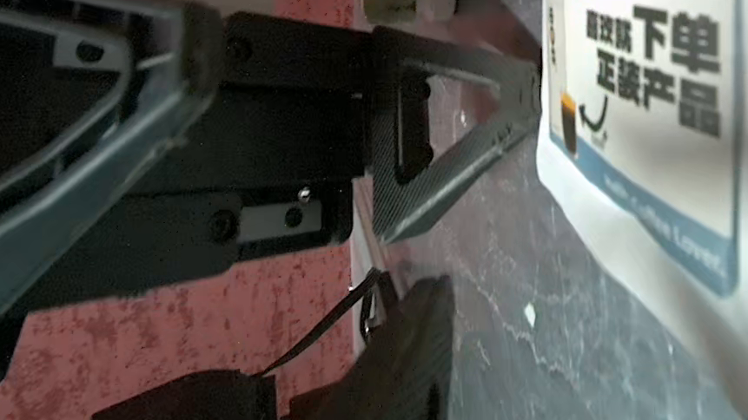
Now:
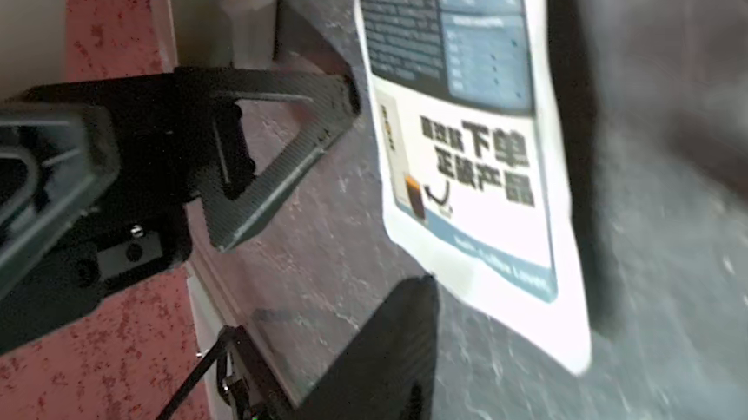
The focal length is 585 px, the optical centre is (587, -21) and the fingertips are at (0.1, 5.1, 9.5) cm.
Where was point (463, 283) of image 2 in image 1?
[607, 247]
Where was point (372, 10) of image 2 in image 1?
out of view
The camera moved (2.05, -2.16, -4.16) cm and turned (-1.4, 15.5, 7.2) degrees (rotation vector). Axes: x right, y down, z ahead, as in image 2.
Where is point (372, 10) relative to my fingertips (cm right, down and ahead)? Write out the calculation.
Match in image 1: out of view, so can't triangulate
Depth by eye ≈ 16.6 cm
Right of the camera = (x − centre x) × depth ÷ focal length = (372 − 587) × 16.6 ÷ 585 = -6.1 cm
Down from the camera = (y − centre y) × depth ÷ focal length = (10 − (-21)) × 16.6 ÷ 585 = 0.9 cm
From the fingertips = (right, down, depth) − fingertips = (-6.1, 0.9, 16.6) − (0.1, 5.1, 9.5) = (-6.2, -4.2, 7.1) cm
Between the fingers? no
